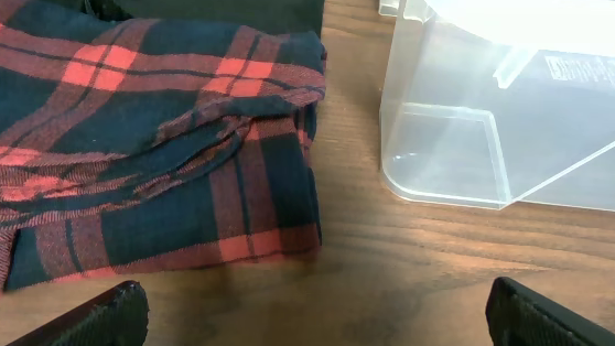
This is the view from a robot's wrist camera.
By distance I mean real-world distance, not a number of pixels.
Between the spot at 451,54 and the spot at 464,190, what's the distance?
10.6 cm
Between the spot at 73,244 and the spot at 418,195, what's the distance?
17.8 cm
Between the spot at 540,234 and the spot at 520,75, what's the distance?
13.0 cm
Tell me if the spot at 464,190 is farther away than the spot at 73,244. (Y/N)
Y
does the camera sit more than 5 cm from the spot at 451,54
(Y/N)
Y
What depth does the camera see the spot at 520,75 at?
11.4 cm
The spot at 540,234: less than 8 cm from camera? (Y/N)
N
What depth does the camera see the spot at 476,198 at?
20.5 cm
